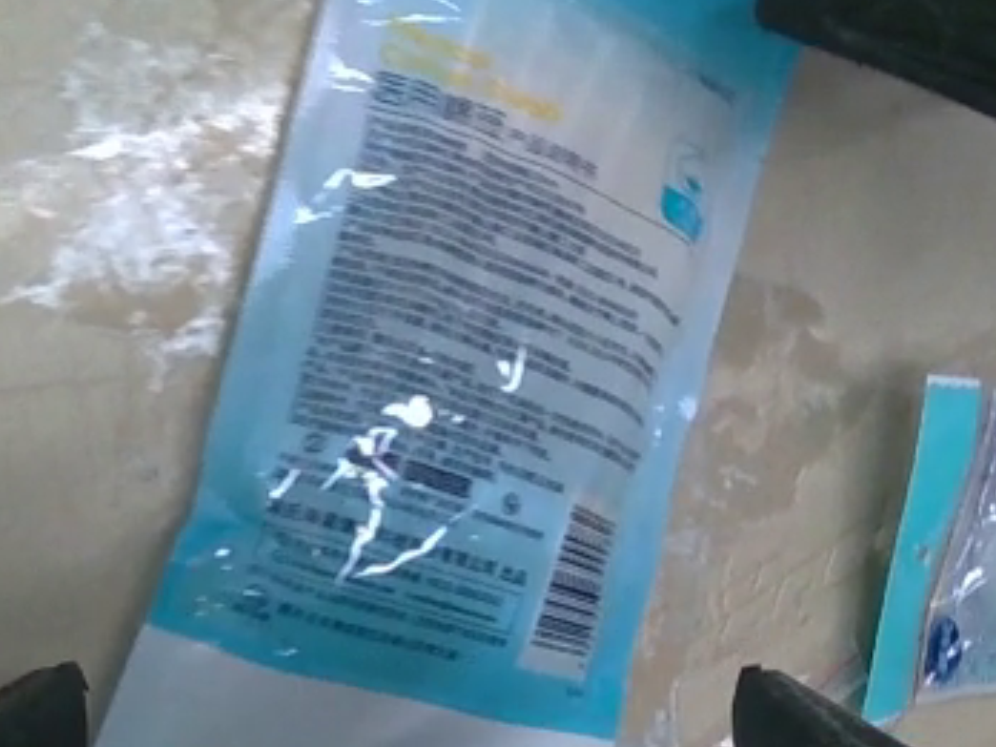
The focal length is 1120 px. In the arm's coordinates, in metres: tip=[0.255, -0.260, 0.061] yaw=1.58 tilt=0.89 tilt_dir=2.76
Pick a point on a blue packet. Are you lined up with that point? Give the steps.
Blue packet: pixel (382, 653)
Where the gripper would land if it went straight down: (321, 657)
Gap right in the picture ≈ 0.010 m
Gap up in the picture ≈ 0.000 m
Picture right, in the arm's axes = (cos(yaw), sin(yaw)) = (cos(1.58), sin(1.58)) = (-0.009, 1.000)
Picture up, in the arm's axes = (-sin(yaw), cos(yaw)) = (-1.000, -0.009)
Move = gap right * picture right + gap up * picture up = 0.010 * (-0.009, 1.000) + 0.000 * (-1.000, -0.009) = (0.000, 0.010) m
Goal = tip + move = (0.255, -0.260) + (0.000, 0.010) = (0.255, -0.250) m
Distance to move = sqrt(0.000^2 + 0.010^2) = 0.010 m
Lined up (within 0.02 m)? 0.010 < 0.02, so yes
